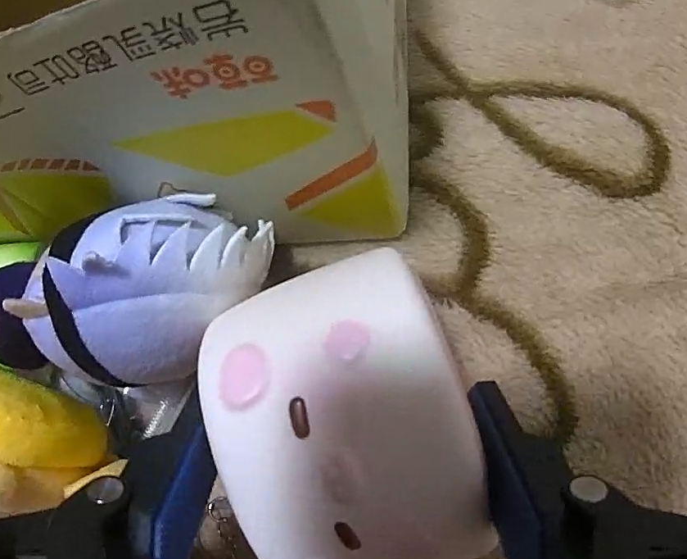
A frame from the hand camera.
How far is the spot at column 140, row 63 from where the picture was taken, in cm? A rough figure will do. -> 9 cm.
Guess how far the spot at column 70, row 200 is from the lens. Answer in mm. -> 142 mm.
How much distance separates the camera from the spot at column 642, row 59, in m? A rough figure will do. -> 0.16 m.
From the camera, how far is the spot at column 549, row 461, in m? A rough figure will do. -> 0.08 m.
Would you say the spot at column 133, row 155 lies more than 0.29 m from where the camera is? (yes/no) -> No.
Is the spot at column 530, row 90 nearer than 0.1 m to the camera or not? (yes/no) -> No.
